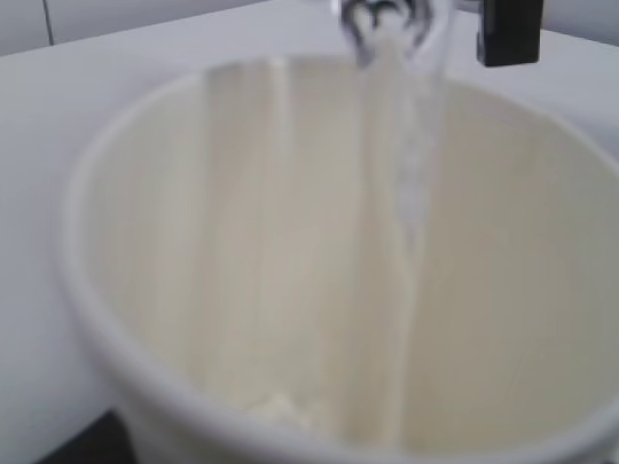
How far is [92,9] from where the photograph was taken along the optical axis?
41.6 cm

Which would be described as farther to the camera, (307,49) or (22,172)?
(307,49)

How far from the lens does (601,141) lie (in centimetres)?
32.9

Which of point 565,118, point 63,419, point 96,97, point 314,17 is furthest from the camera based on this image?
point 314,17

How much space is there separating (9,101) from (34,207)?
0.373 ft

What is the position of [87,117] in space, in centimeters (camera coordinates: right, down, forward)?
(-11.3, -5.9, 29.1)

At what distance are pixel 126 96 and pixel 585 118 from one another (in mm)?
283

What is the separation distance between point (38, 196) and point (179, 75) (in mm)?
162

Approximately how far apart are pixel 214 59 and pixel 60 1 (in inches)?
4.47

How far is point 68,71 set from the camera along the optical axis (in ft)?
1.132

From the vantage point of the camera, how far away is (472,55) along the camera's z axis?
1.551ft

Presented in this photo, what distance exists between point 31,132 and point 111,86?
73 millimetres

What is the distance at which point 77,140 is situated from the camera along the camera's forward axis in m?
0.267

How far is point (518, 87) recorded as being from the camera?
1.328 ft

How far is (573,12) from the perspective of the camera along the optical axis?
574 mm

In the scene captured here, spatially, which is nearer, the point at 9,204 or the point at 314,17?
the point at 9,204

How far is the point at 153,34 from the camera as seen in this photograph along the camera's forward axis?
426 millimetres

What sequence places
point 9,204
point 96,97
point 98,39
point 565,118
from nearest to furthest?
point 9,204, point 96,97, point 565,118, point 98,39

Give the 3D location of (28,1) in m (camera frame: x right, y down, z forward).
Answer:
(-0.185, -0.152, 0.375)

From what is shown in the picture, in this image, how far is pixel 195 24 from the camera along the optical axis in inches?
18.28

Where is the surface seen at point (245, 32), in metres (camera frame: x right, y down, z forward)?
(-0.052, -0.163, 0.460)

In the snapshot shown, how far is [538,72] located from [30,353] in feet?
1.365

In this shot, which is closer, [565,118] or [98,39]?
[565,118]
